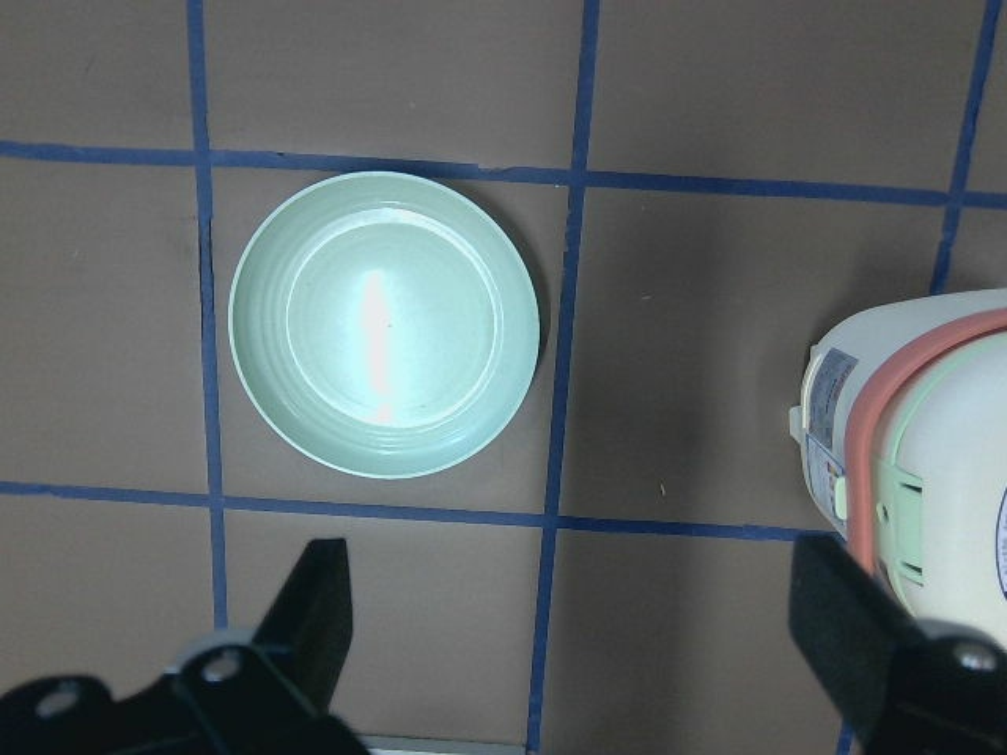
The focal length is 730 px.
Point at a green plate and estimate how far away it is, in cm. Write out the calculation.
Location: (383, 313)
Opposite edges: (230, 325), (538, 325)
Size in the image = 538 − 230 = 308 px
True size ≈ 20.3 cm
Distance = focal length × true size / size in the image = 730 × 20.3 / 308 = 48.1 cm
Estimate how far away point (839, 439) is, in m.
0.381
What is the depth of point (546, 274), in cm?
48.4
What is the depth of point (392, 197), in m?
0.471
